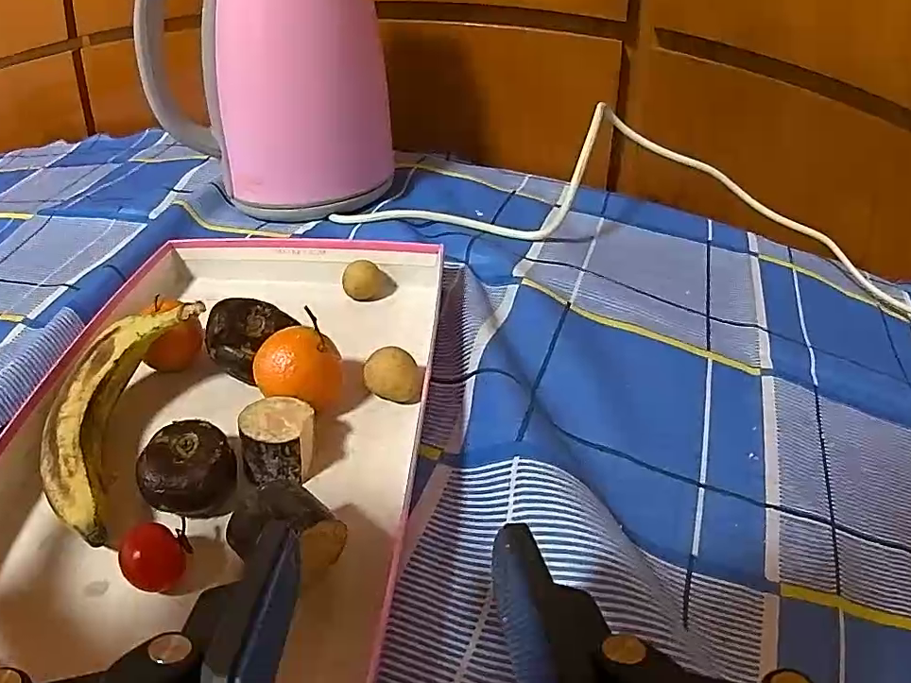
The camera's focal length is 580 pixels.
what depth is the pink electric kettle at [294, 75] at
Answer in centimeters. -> That's 37.5 cm.
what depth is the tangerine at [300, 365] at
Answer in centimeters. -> That's 25.5 cm.
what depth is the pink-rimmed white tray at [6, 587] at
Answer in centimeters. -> That's 19.7 cm.
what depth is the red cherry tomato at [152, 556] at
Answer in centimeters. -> That's 19.1 cm.
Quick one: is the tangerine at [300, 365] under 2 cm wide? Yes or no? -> no
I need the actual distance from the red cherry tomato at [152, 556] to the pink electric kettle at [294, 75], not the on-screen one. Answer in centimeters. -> Just about 34.1 cm.
